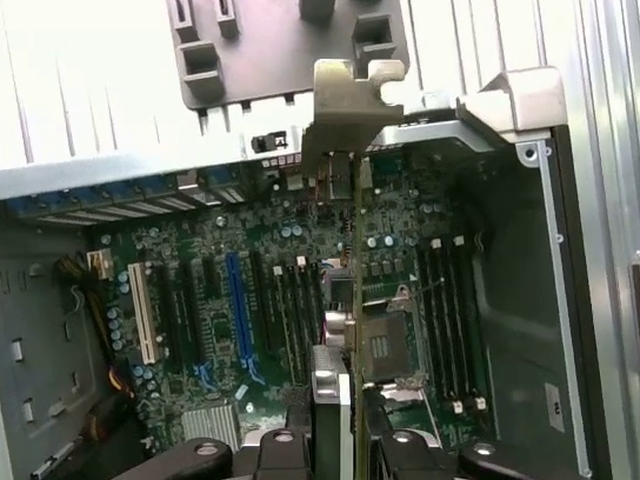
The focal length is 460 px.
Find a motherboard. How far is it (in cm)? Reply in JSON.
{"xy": [222, 291], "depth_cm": 40.4}
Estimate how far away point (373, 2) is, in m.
0.419
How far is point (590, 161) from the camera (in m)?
0.436
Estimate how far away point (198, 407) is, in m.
0.406
